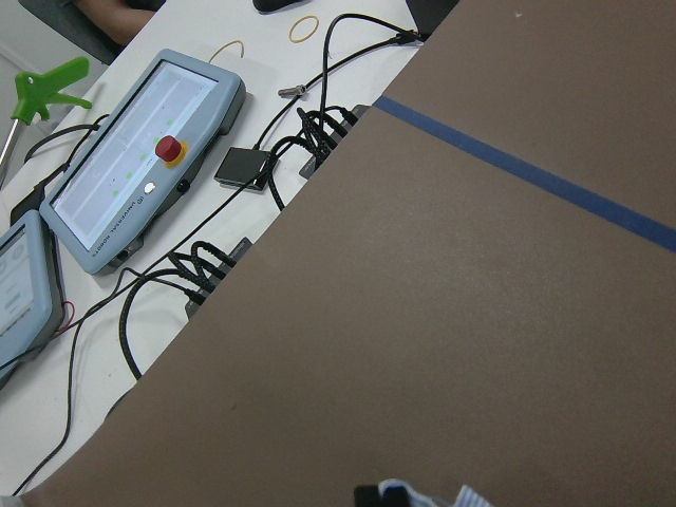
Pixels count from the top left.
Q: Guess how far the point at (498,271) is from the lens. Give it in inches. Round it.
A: 10
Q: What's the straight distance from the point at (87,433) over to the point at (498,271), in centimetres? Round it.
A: 45
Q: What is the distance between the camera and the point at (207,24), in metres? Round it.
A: 0.76
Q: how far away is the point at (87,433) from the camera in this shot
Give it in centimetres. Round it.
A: 49
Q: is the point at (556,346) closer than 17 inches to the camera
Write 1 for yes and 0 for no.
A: 1
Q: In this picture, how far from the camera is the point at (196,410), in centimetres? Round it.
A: 31
